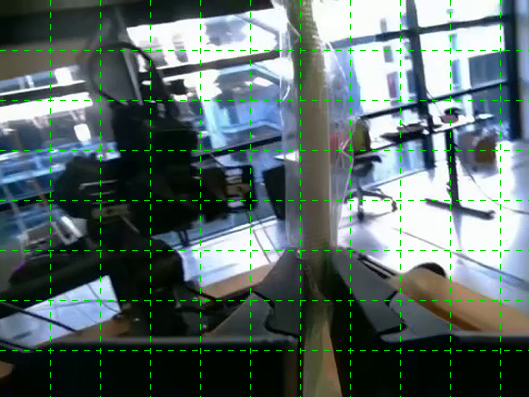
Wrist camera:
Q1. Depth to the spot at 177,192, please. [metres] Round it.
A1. 0.4

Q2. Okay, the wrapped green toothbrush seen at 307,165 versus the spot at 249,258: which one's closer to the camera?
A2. wrapped green toothbrush seen at 307,165

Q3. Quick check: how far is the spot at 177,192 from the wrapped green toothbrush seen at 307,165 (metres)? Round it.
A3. 0.3

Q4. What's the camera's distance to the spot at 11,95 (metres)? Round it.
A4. 3.0

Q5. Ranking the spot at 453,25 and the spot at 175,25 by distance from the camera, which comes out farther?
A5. spot at 453,25

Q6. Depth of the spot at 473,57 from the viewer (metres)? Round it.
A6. 4.2

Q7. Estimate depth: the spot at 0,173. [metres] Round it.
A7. 3.1

